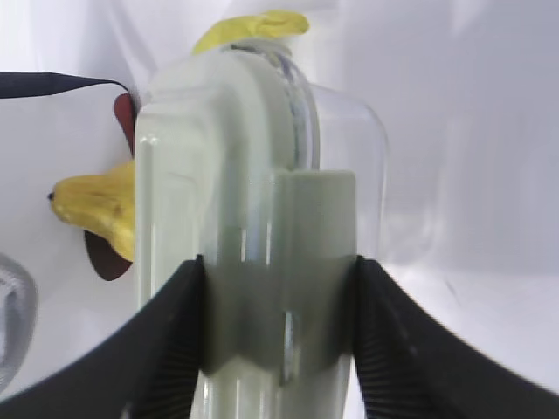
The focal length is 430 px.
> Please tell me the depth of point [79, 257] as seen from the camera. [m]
0.283 m
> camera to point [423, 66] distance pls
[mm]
178 mm
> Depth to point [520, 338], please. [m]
0.170 m
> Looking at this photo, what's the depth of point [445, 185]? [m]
0.180 m
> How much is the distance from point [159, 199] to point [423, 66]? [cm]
11.8 cm
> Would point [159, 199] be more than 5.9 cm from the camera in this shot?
Yep
